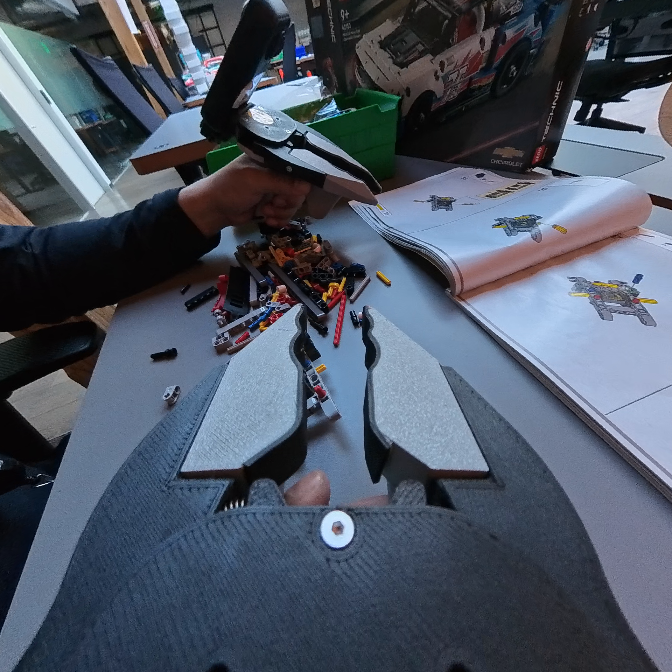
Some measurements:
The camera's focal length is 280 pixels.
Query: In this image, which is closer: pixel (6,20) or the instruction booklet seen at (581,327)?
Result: The instruction booklet seen at (581,327).
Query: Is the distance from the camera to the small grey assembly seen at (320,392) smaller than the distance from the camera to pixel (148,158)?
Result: Yes.
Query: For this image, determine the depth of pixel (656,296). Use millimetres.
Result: Around 203 mm.
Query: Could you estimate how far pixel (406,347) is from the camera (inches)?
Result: Around 4.1 in.
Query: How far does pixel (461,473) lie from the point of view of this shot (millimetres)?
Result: Around 63 mm.
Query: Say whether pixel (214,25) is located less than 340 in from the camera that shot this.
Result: Yes.
